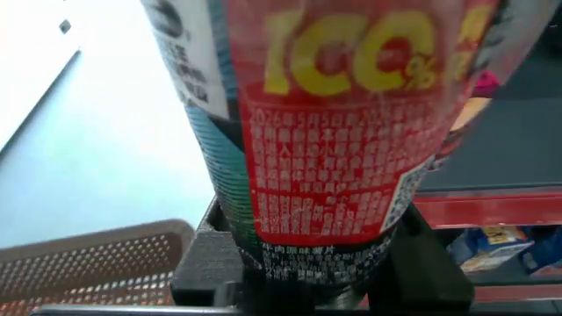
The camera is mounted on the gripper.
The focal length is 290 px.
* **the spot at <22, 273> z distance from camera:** 13.8 inches
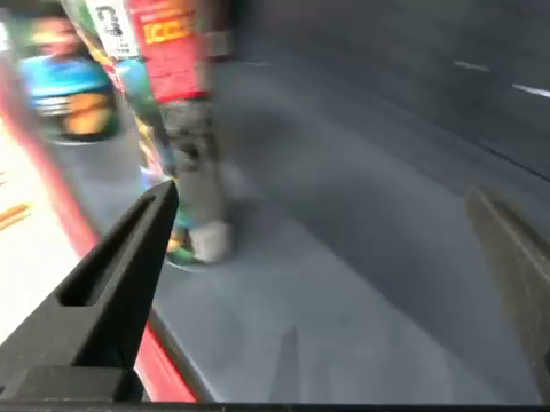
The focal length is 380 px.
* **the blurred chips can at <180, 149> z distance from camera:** 9.0 inches
